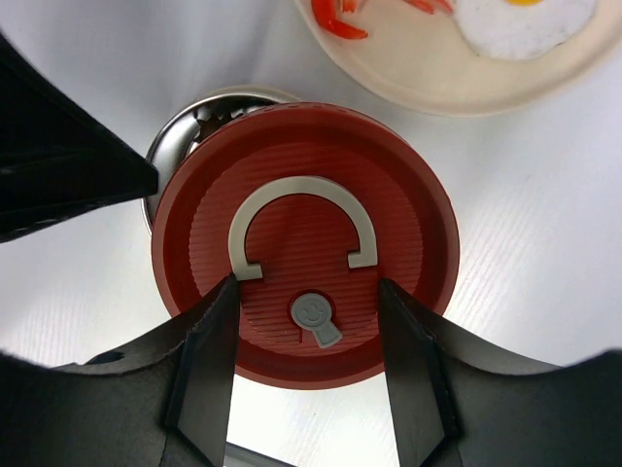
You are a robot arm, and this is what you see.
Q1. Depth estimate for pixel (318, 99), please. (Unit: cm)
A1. About 22.8 centimetres.

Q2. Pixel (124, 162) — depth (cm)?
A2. Its depth is about 16.1 centimetres.

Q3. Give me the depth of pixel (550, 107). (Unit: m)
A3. 0.221 metres from the camera.

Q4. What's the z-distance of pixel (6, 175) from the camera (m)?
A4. Looks like 0.127 metres.

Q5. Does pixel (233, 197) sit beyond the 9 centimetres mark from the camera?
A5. yes

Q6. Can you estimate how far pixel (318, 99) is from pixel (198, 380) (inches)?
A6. Roughly 7.2 inches in a straight line.

